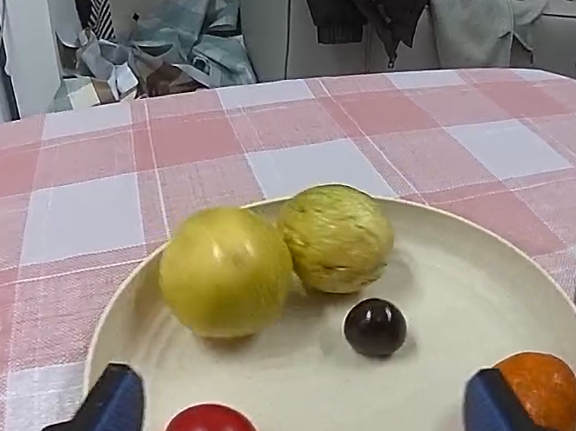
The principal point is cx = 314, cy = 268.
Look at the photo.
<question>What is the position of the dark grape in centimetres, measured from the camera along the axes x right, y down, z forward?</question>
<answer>2.8, 3.8, 20.5</answer>
